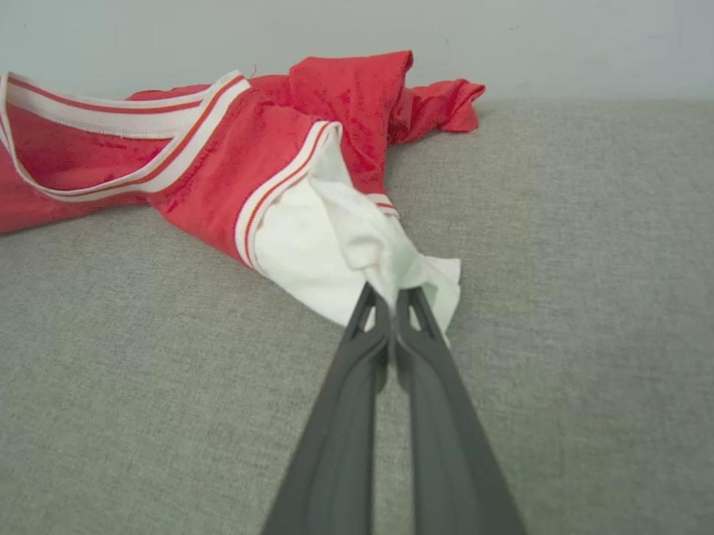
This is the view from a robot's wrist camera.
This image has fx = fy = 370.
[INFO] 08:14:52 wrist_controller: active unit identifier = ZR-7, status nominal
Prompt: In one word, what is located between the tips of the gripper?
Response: Fabric

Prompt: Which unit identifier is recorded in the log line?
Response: ZR-7

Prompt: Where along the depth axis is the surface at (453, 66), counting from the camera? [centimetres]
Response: 40.9

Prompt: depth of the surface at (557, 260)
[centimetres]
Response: 16.6

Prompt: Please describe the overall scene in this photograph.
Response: A red and white garment with striped trim lies crumpled on a grey, textured surface. A dark two-fingered gripper extends from the bottom of the frame and holds part of the white section. A plain, pale background is visible along the top.

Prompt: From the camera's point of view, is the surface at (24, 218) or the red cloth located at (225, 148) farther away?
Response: surface at (24, 218)

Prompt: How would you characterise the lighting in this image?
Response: The lighting is soft and diffuse, without harsh shadows.

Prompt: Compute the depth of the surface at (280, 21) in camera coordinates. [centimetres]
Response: 42.3

